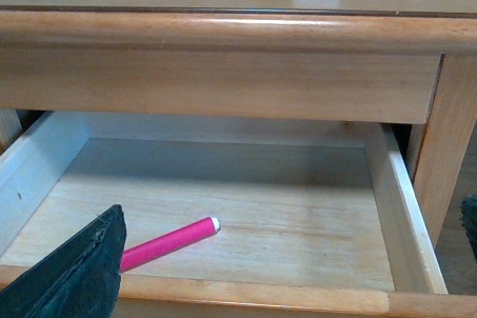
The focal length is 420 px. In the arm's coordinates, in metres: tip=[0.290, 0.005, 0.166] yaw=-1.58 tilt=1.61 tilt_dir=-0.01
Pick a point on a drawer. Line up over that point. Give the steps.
Drawer: at (404, 217)
Going straight down, the gripper lands: below the image
Offset right in the image ~ 0.100 m
Offset up in the image ~ 0.169 m
Image right, in the arm's axes = (cos(yaw), sin(yaw)) = (cos(-1.58), sin(-1.58)) = (-0.009, -1.000)
Image up, in the arm's axes = (-sin(yaw), cos(yaw)) = (1.000, -0.009)
Move = offset right * image right + offset up * image up = 0.100 * (-0.009, -1.000) + 0.169 * (1.000, -0.009) = (0.168, -0.102) m
Goal = tip + move = (0.290, 0.005) + (0.168, -0.102) = (0.458, -0.097) m
Distance to move = sqrt(0.168**2 + (-0.102)**2) = 0.197 m
Lined up before moving (within 0.02 m)? 0.197 >= 0.02, so no
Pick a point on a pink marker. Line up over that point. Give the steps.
Pink marker: at (169, 244)
Going straight down, the gripper lands: below the image
Offset right in the image ~ -0.090 m
Offset up in the image ~ 0.195 m
Image right, in the arm's axes = (cos(yaw), sin(yaw)) = (cos(-1.58), sin(-1.58)) = (-0.009, -1.000)
Image up, in the arm's axes = (-sin(yaw), cos(yaw)) = (1.000, -0.009)
Move = offset right * image right + offset up * image up = -0.090 * (-0.009, -1.000) + 0.195 * (1.000, -0.009) = (0.196, 0.088) m
Goal = tip + move = (0.290, 0.005) + (0.196, 0.088) = (0.486, 0.093) m
Distance to move = sqrt(0.196**2 + 0.088**2) = 0.215 m
Lined up before moving (within 0.02 m)? 0.215 >= 0.02, so no
